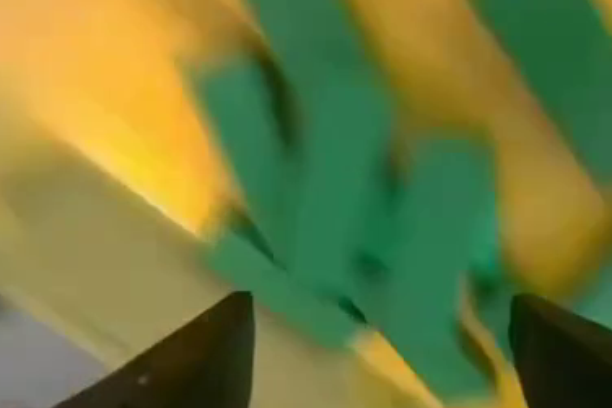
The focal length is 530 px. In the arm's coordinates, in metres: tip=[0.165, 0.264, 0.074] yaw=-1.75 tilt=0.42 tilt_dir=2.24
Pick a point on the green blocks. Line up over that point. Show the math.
Green blocks: pixel (339, 145)
Going straight down, the gripper lands at: (449, 147)
Offset right in the image: about -0.033 m
Offset up in the image: about -0.001 m
Image right, in the arm's axes = (cos(yaw), sin(yaw)) = (cos(-1.75), sin(-1.75)) = (-0.178, -0.984)
Image up, in the arm's axes = (-sin(yaw), cos(yaw)) = (0.984, -0.178)
Move = offset right * image right + offset up * image up = -0.033 * (-0.178, -0.984) + (-0.001) * (0.984, -0.178) = (0.005, 0.033) m
Target = tip + move = (0.165, 0.264) + (0.005, 0.033) = (0.170, 0.297) m
Distance to move = sqrt(0.005^2 + 0.033^2) = 0.033 m
Already lined up (within 0.02 m)? 0.033 >= 0.02, so no
